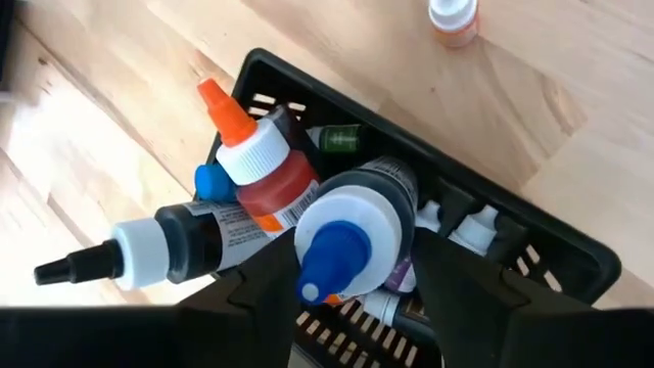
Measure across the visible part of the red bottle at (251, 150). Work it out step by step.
Actual size ≈ 2.6 cm
Opposite edges: (227, 171), (277, 129)
Apparent size = √((277 − 227)² + (171 − 129)²) = 65 px
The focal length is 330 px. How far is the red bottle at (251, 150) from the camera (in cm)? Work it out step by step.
Depth = focal length × actual size / apparent size = 330 × 2.6 / 65 = 13.2 cm
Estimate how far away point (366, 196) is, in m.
0.085
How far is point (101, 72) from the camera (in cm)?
27.1
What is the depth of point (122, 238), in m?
0.126
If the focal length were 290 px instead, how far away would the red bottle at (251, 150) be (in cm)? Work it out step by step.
Depth = focal length × actual size / apparent size = 290 × 2.6 / 65 = 11.6 cm
